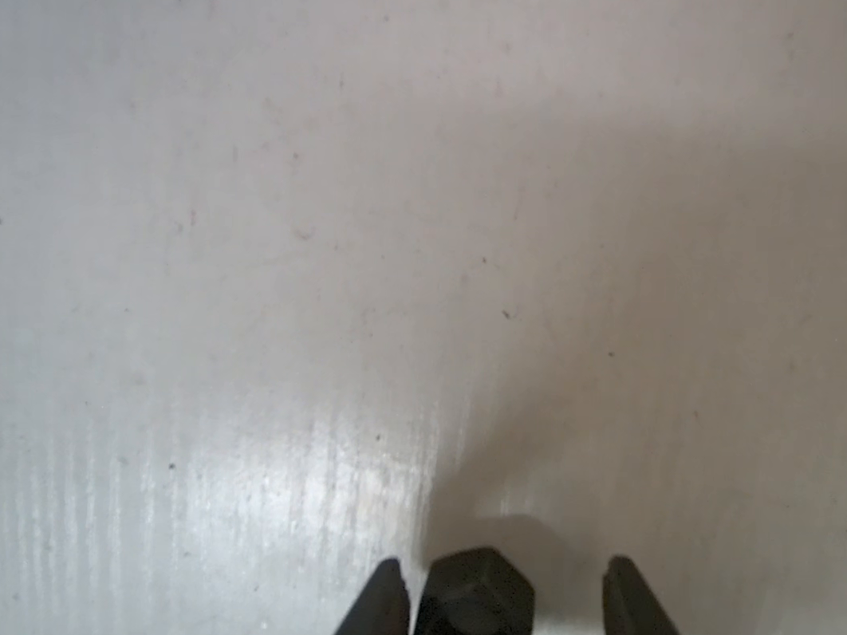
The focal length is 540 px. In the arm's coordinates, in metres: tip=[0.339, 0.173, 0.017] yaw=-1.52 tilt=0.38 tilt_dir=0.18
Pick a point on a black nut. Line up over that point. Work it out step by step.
Black nut: pixel (463, 620)
Going straight down, the gripper lands at: (504, 592)
Offset right in the image ≈ -0.007 m
Offset up in the image ≈ -0.006 m
Image right, in the arm's axes = (cos(yaw), sin(yaw)) = (cos(-1.52), sin(-1.52)) = (0.051, -0.999)
Image up, in the arm's axes = (-sin(yaw), cos(yaw)) = (0.999, 0.051)
Move = offset right * image right + offset up * image up = -0.007 * (0.051, -0.999) + (-0.006) * (0.999, 0.051) = (-0.006, 0.007) m
Goal = tip + move = (0.339, 0.173) + (-0.006, 0.007) = (0.333, 0.180) m
Length of the move = sqrt((-0.006)^2 + 0.007^2) = 0.009 m
Lined up before the move (within 0.02 m)? 0.009 < 0.02, so yes
